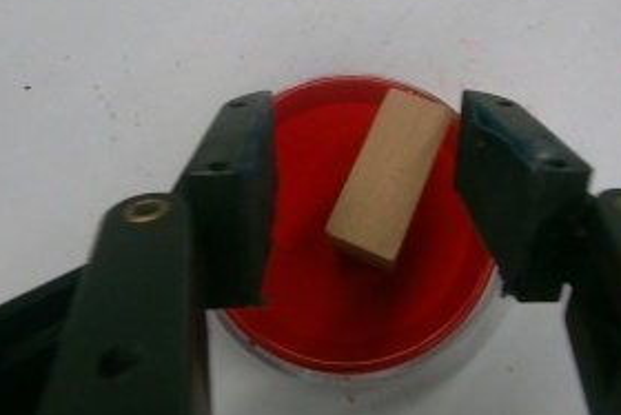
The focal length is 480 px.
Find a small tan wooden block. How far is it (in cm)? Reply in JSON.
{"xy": [389, 174], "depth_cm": 10.1}
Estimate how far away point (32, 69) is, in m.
0.159
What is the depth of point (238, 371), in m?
0.123
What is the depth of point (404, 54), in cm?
15.1
